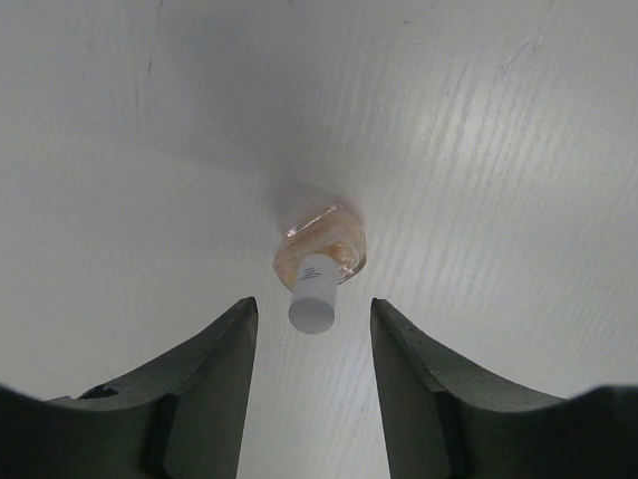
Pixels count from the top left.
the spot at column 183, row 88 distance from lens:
18.0 cm
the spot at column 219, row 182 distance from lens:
19.6 cm
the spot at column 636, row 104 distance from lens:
16.9 cm
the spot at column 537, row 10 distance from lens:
15.8 cm
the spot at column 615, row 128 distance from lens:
17.3 cm
